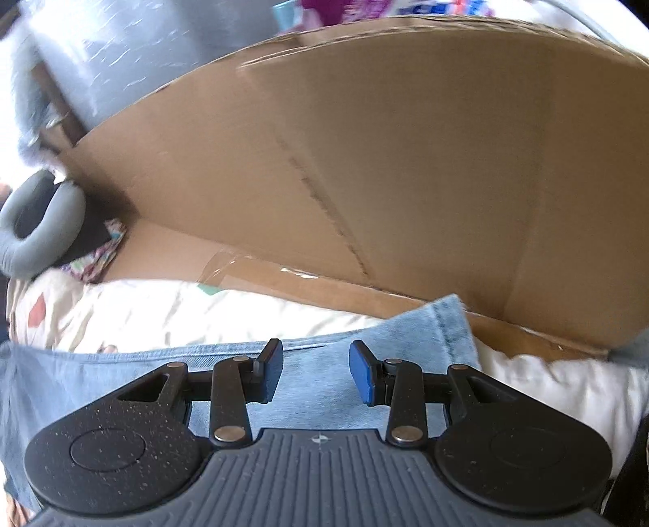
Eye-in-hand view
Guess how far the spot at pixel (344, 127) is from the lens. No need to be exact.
approximately 13 cm
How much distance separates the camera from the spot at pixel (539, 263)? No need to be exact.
approximately 14 cm
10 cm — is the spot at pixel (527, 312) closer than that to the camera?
no
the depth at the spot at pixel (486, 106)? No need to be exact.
approximately 8 cm
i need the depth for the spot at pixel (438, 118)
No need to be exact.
approximately 10 cm
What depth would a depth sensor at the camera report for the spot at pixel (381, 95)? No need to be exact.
approximately 10 cm
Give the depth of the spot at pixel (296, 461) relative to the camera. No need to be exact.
approximately 5 cm
